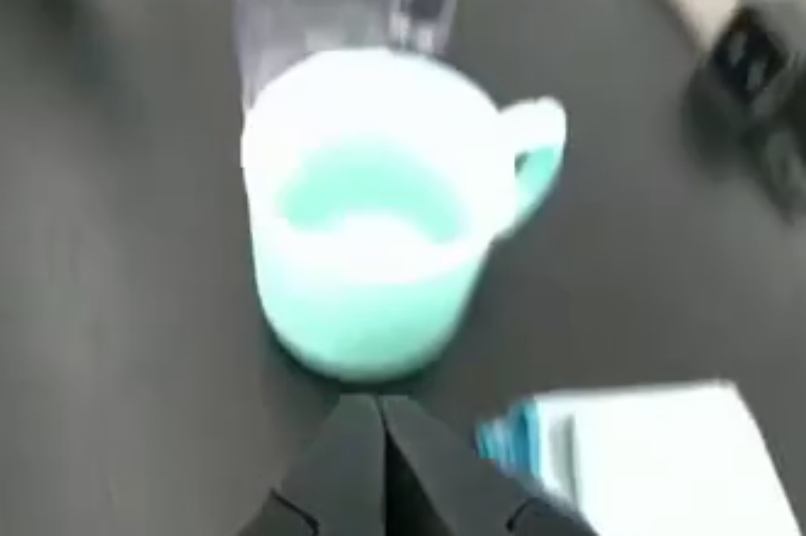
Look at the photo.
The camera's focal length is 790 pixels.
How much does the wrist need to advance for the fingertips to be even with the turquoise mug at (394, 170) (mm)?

160 mm

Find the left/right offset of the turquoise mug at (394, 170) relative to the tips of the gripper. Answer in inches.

0.7 in right

